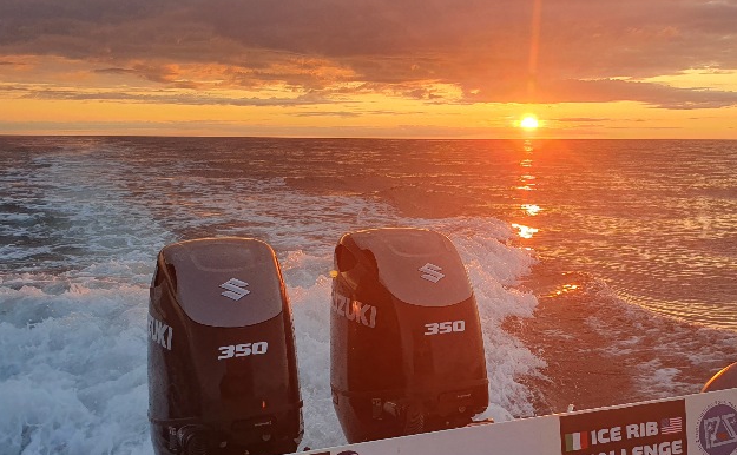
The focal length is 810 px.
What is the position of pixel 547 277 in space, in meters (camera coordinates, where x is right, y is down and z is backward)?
(2.92, 0.81, -12.92)

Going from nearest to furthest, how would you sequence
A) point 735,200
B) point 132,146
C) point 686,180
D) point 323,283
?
point 323,283, point 735,200, point 686,180, point 132,146

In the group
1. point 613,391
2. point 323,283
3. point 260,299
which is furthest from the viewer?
point 323,283

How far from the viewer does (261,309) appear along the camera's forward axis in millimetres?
4267

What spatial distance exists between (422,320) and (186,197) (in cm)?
1948

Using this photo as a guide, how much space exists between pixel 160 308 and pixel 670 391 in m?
5.39

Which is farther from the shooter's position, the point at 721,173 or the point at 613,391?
the point at 721,173

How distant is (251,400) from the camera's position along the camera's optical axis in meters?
4.07

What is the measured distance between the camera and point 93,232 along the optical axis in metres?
16.9

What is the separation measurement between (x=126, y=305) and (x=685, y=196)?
25875mm

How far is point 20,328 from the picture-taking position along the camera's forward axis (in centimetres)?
864

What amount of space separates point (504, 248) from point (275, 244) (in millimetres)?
4000

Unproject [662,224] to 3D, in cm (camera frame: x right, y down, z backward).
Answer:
(805, -9, -2156)

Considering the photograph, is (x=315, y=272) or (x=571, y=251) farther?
(x=571, y=251)

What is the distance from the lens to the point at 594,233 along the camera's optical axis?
1953 centimetres

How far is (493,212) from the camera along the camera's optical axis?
24.3 metres

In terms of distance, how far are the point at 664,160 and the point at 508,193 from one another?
1308 inches

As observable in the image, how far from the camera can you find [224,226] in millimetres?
17025

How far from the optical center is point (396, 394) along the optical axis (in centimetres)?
431

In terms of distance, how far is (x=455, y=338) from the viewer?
14.4ft

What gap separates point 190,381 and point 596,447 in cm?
202

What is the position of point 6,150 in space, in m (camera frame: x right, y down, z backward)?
(-21.04, -4.44, -49.38)

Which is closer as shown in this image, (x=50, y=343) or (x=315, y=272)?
(x=50, y=343)
